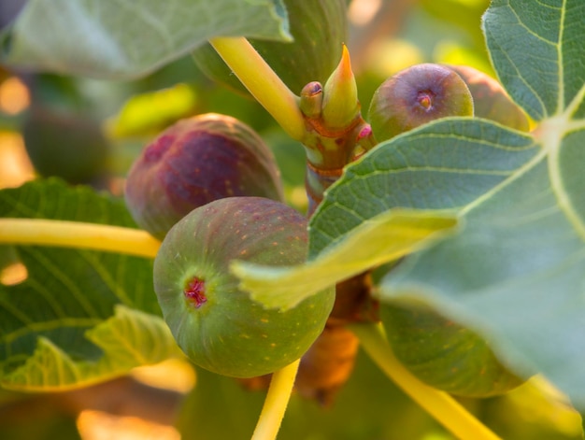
Pick the farther one: the ripening fig with purple blush at (198, 171) or the fig at (220, 294). Answer: the ripening fig with purple blush
Compared with the surface at (120, 260), is the surface at (428, 187) closer to the camera? Reply YES or NO. Answer: YES
How far do you reckon the yellow-green stem at (262, 83) is from the ripening fig with purple blush at (198, 171)? Answer: 0.056 m
What's the as-the-crow-flies distance from the surface at (307, 59) to the fig at (220, 294)? Answer: 0.081 m
